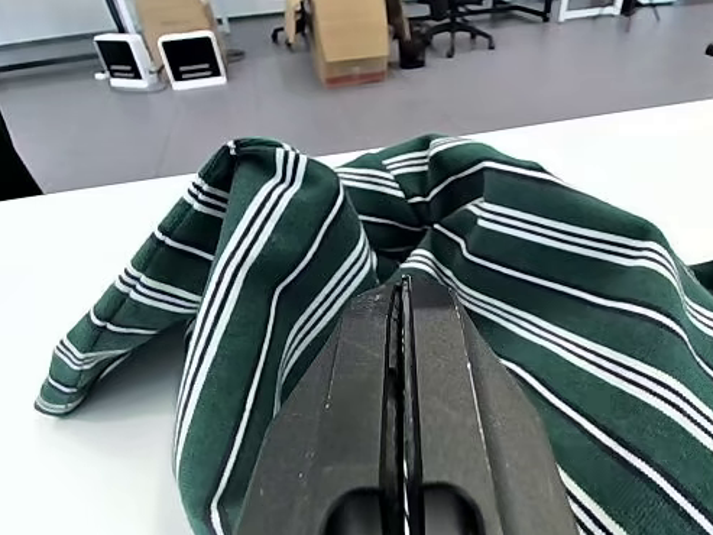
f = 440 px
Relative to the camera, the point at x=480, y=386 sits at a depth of 0.06 m.
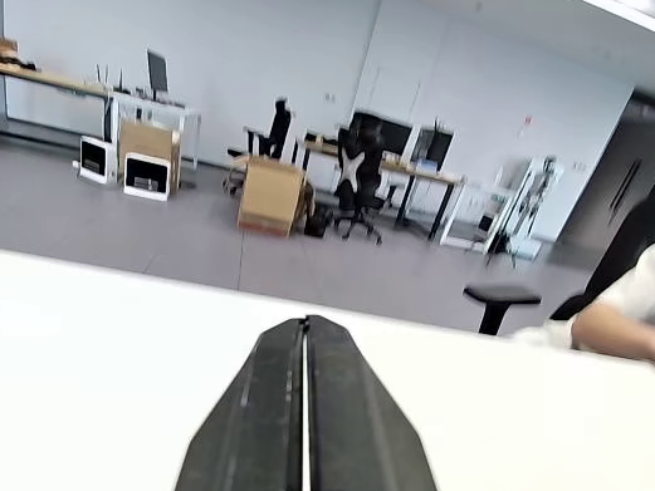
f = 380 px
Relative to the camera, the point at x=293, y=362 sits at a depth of 0.07 m.
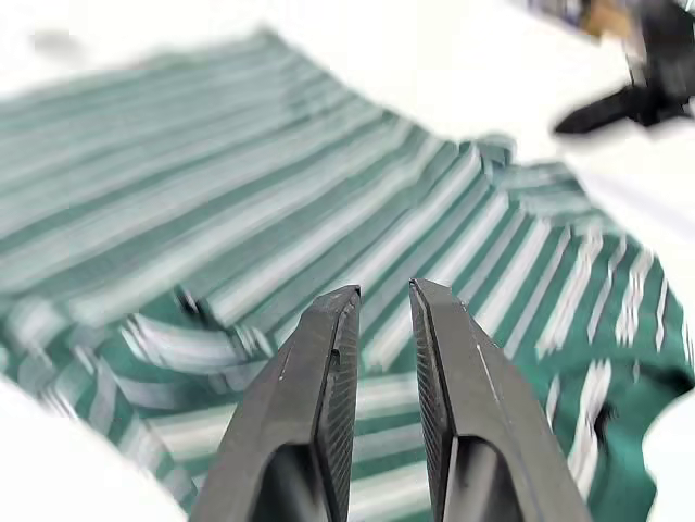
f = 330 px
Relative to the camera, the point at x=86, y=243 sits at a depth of 0.20 m.
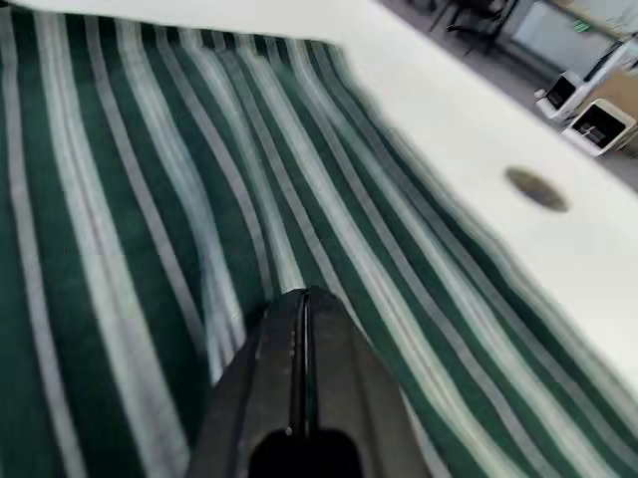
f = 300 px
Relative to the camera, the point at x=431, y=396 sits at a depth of 0.11 m.
